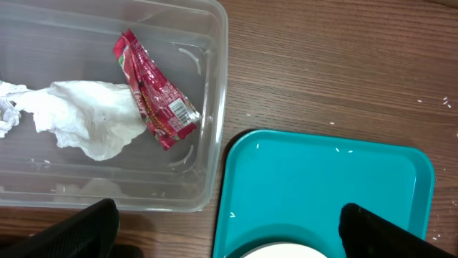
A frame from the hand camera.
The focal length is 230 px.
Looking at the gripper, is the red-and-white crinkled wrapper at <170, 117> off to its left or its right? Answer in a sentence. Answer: The side of the gripper that the red-and-white crinkled wrapper at <170, 117> is on is the left.
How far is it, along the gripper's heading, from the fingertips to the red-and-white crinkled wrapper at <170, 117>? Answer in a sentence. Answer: The approach depth from the fingertips to the red-and-white crinkled wrapper at <170, 117> is about 7.3 in.
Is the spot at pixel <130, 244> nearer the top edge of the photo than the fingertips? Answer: No.
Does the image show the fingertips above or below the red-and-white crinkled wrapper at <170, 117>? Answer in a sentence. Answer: In the image, the fingertips are below the red-and-white crinkled wrapper at <170, 117>.
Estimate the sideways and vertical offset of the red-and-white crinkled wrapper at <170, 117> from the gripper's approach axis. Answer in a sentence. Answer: The in-plane displacement from the gripper axis to the red-and-white crinkled wrapper at <170, 117> amounts to 2.8 in to the left and 1.5 in down.
